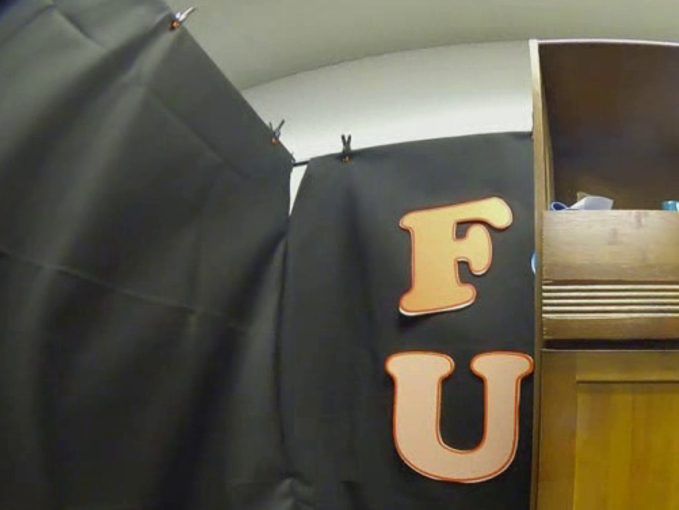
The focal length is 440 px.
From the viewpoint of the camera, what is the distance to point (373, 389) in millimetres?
985

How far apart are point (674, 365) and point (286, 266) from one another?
961 mm

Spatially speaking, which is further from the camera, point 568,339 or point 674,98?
point 674,98

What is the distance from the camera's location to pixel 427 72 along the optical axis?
1.954 m

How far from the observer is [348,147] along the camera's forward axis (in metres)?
1.385

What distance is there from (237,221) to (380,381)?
541mm

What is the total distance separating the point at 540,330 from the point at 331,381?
28.36 inches

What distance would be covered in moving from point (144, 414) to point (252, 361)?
1.084 ft

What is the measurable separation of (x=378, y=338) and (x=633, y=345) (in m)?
0.743

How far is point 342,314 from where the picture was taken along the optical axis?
1094 mm

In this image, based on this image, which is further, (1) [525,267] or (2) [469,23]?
(2) [469,23]

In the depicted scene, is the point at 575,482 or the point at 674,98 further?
the point at 674,98

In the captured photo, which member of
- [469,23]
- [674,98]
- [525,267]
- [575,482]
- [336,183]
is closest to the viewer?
[575,482]

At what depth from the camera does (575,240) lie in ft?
1.242

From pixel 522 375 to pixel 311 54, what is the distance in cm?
246.0

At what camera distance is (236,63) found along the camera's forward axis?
2.554 m

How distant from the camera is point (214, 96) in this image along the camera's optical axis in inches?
36.15

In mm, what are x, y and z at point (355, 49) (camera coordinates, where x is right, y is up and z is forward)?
(-23, 1420, 2395)

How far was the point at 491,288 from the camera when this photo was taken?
36.85 inches

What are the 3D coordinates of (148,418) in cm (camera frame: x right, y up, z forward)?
(-34.1, -27.1, 63.3)

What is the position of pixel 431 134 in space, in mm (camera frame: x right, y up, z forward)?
(258, 433, 1302)

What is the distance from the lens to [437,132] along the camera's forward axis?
1.298 metres

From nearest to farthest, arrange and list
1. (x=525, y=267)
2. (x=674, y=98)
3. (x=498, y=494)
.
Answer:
(x=674, y=98), (x=498, y=494), (x=525, y=267)
